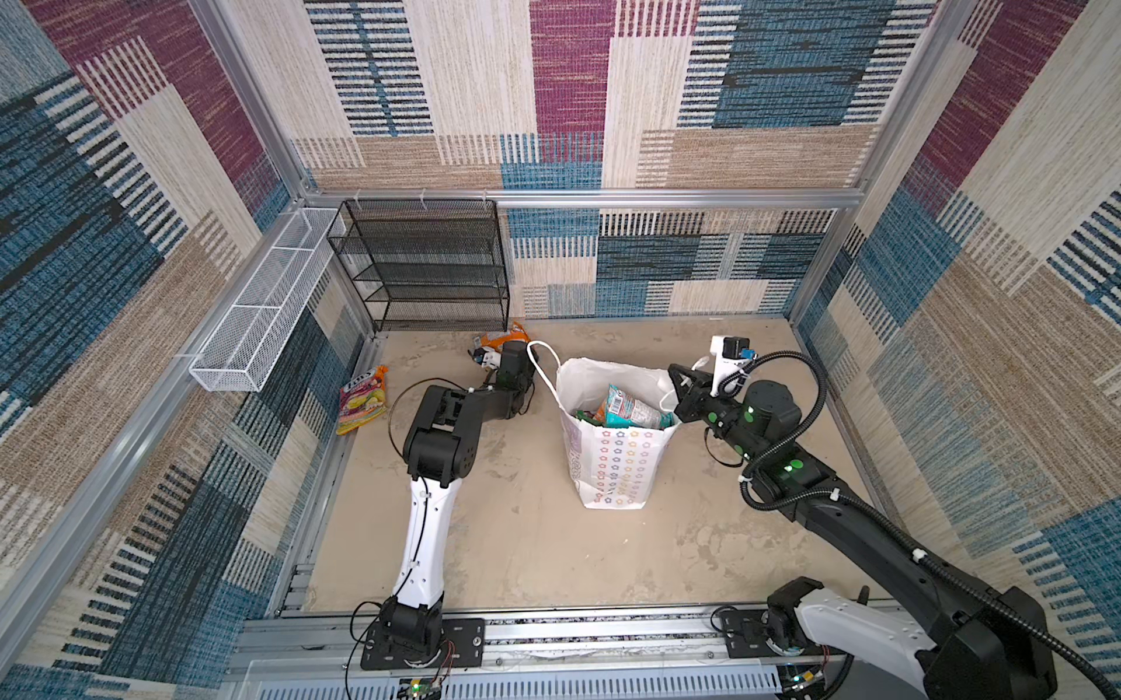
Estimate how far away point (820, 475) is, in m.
0.573
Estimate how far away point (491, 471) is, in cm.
95.6
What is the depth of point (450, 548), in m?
0.848
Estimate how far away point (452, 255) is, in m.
1.117
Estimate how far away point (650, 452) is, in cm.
75.0
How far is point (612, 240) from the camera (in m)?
1.100
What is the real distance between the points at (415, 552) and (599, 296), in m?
0.812
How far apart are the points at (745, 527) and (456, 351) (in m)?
0.792
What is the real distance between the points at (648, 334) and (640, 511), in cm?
51.1
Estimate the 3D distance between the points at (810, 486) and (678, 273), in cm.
74.4
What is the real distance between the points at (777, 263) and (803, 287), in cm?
11.3
